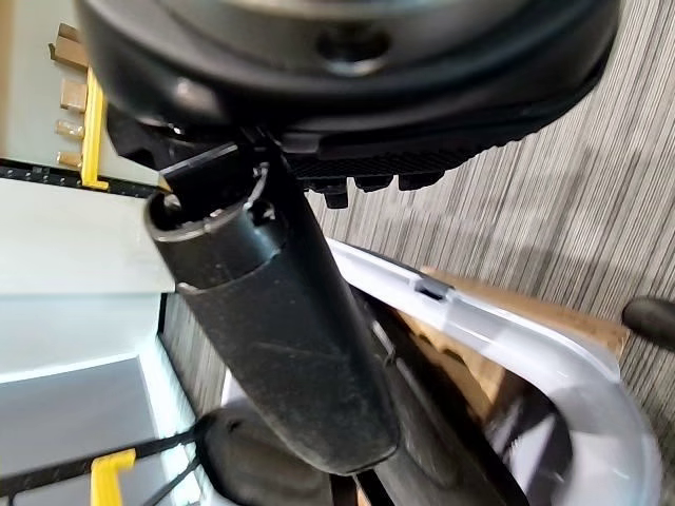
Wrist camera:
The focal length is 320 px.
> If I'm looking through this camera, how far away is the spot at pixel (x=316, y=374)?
Looks like 0.076 m.
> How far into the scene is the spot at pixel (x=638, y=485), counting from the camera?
Roughly 0.142 m.
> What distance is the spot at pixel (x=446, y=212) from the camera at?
Somewhere near 0.723 m.
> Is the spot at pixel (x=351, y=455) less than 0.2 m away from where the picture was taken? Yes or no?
Yes
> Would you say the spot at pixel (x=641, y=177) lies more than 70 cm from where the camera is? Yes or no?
No
